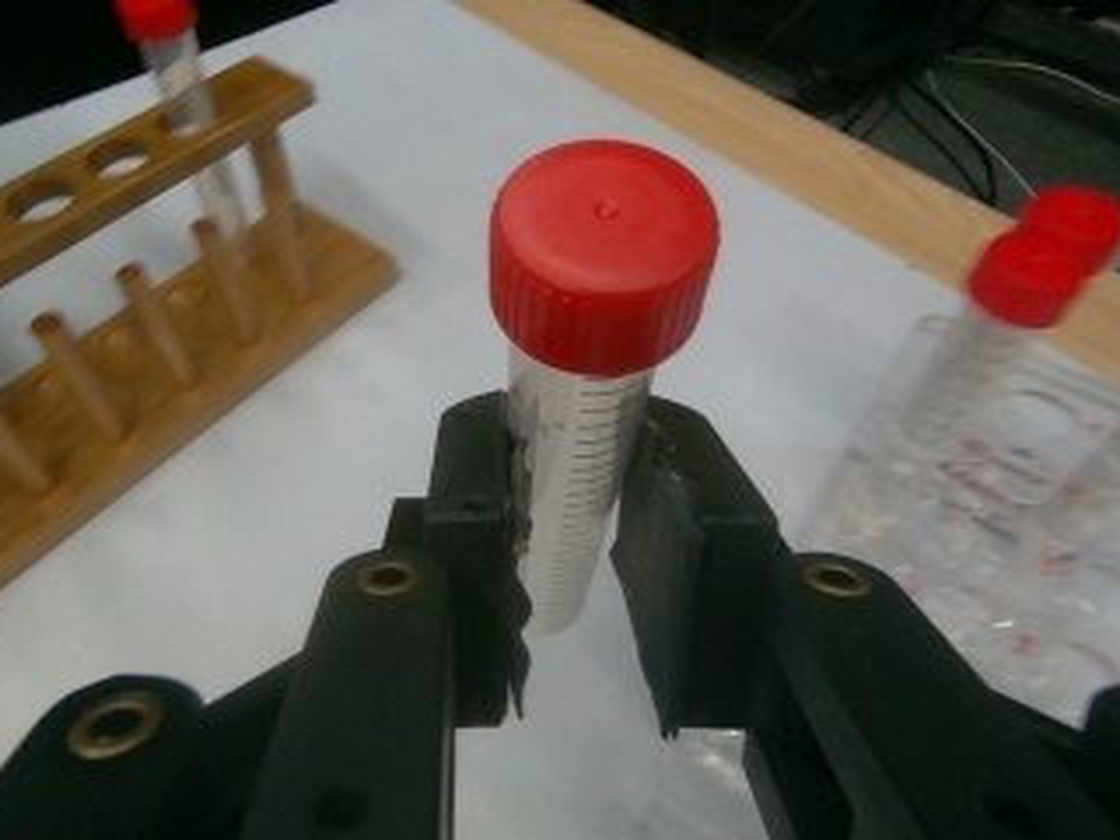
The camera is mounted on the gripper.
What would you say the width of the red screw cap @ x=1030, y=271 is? It's about 1.9 centimeters across.
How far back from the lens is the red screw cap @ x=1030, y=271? Looks like 15.7 centimeters.
